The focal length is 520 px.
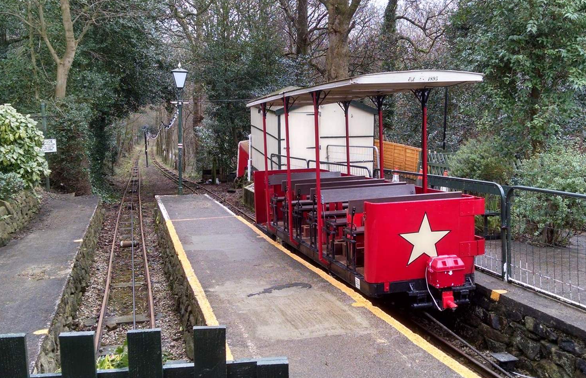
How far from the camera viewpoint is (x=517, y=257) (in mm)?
6542

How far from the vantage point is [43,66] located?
1670 cm

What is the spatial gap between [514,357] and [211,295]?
10.4ft

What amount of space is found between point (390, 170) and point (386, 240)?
362cm

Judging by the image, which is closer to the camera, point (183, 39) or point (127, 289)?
point (127, 289)

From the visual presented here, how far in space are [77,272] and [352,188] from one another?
4.29m

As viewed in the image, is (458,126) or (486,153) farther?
(458,126)

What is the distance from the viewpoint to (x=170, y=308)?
7476 mm

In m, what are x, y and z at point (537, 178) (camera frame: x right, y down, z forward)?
(3.53, -0.15, 7.58)

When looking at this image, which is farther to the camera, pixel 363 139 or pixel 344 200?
pixel 363 139

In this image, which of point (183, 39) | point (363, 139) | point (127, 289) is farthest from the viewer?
point (183, 39)

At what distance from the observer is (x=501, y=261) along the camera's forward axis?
19.9 feet

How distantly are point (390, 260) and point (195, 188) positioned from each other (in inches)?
648

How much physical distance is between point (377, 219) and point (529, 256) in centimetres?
257

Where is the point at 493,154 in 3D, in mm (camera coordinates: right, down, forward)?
(3878, -661, 10114)

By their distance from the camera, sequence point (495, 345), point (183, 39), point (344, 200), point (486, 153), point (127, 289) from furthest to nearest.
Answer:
point (183, 39)
point (486, 153)
point (127, 289)
point (344, 200)
point (495, 345)

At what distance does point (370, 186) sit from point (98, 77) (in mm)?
13394

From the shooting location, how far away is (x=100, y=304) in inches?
305

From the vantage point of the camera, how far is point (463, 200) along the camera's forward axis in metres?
5.54

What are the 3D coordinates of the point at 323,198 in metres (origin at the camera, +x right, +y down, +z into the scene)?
(0.39, 0.12, 6.72)

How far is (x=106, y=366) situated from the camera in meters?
4.40

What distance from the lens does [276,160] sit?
15559mm

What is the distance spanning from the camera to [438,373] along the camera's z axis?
12.5 ft
